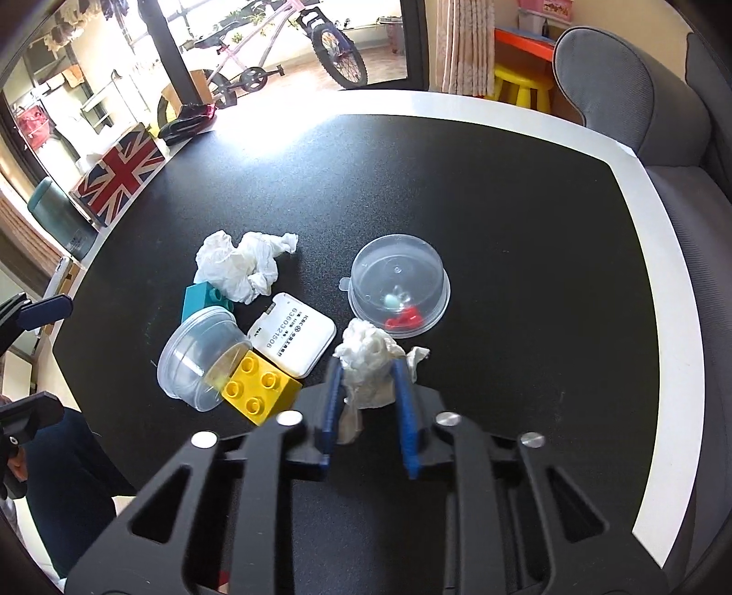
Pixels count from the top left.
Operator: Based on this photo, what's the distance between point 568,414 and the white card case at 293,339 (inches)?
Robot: 6.5 inches
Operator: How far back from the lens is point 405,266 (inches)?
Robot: 5.8 inches
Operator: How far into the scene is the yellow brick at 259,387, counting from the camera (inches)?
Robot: 5.2 inches
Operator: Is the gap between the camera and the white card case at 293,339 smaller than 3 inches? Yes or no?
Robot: No
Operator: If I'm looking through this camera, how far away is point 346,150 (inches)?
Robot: 10.0 inches
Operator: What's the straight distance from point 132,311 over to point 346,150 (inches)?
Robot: 10.4 inches
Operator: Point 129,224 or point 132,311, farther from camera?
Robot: Point 129,224
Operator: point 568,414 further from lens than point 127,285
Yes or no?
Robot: No
